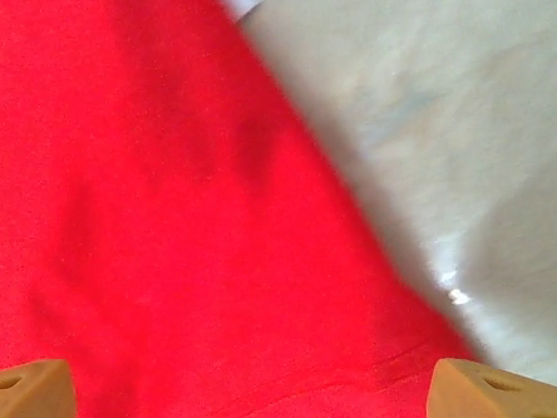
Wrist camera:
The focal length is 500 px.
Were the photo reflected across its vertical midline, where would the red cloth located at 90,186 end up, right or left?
right
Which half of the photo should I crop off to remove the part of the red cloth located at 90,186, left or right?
left
